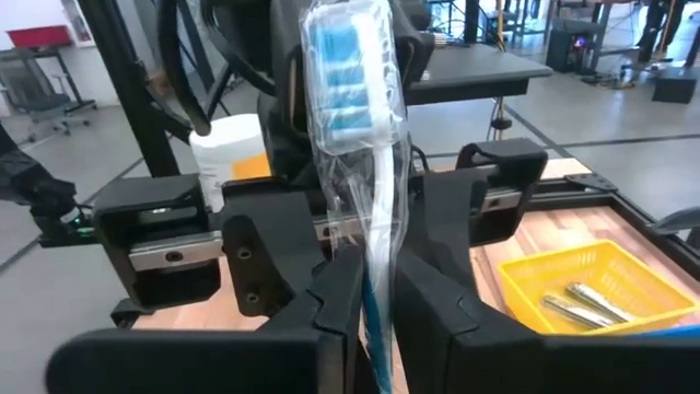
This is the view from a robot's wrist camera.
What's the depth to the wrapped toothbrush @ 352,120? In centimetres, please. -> 10.0
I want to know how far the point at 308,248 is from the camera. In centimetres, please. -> 12.0
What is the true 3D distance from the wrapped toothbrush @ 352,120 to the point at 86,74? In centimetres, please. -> 597.7
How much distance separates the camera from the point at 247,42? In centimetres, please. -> 17.2
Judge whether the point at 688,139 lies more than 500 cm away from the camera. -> no
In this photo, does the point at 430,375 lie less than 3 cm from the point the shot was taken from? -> no
